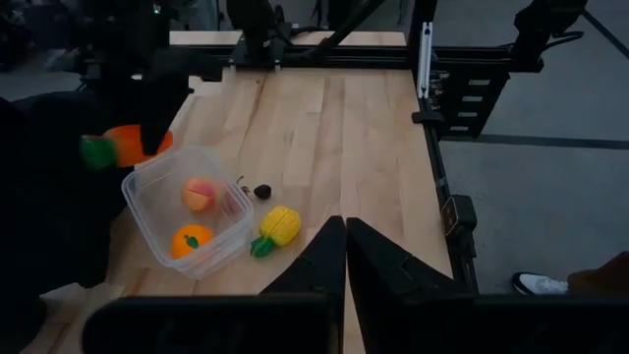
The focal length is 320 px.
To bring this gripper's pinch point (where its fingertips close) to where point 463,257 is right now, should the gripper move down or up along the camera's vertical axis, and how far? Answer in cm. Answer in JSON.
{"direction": "down", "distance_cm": 8.2}

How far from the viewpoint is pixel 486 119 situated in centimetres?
80.7

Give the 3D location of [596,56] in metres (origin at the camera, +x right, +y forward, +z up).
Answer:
(2.135, 2.408, 0.941)

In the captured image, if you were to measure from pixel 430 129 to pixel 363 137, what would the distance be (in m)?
0.133

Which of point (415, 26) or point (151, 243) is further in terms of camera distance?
point (415, 26)

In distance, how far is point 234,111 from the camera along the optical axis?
2.157ft

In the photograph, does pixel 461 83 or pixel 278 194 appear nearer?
pixel 278 194

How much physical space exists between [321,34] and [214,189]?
569 millimetres

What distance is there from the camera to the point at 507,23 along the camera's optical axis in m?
2.766

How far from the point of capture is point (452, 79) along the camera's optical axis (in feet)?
2.439

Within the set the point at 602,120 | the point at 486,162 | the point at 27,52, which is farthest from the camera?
the point at 27,52

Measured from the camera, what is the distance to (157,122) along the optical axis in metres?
0.311

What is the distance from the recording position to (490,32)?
2.651 meters

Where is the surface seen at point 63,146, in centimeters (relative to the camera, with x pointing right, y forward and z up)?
(-29.4, 36.5, 3.9)

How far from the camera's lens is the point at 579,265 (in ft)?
4.274

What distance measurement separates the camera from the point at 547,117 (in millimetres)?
1947

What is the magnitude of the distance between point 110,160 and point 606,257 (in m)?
1.782

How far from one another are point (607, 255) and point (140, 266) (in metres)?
1.737

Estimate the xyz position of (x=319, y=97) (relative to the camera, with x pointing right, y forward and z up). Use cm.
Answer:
(0.7, 68.2, 17.5)

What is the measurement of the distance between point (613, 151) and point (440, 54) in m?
1.670

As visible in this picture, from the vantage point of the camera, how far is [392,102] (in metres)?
0.664

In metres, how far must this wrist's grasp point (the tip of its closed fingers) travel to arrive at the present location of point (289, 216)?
0.335

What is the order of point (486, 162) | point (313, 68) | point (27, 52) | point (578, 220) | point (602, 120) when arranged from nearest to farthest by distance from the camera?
point (313, 68), point (578, 220), point (486, 162), point (602, 120), point (27, 52)

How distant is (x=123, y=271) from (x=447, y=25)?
3109 millimetres

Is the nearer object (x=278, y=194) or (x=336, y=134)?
(x=278, y=194)

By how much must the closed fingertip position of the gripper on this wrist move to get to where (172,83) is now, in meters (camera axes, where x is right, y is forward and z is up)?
(-0.149, 0.195, 0.112)

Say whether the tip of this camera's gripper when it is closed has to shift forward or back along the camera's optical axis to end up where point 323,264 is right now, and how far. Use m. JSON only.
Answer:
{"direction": "back", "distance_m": 0.038}
